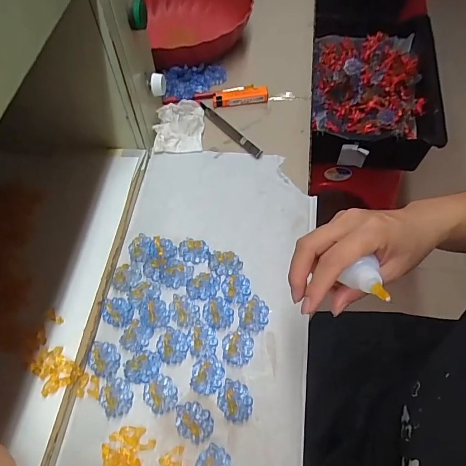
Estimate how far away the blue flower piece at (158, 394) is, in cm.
33.5
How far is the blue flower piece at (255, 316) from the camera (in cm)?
36.5
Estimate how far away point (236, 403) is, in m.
0.323
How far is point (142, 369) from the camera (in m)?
0.348
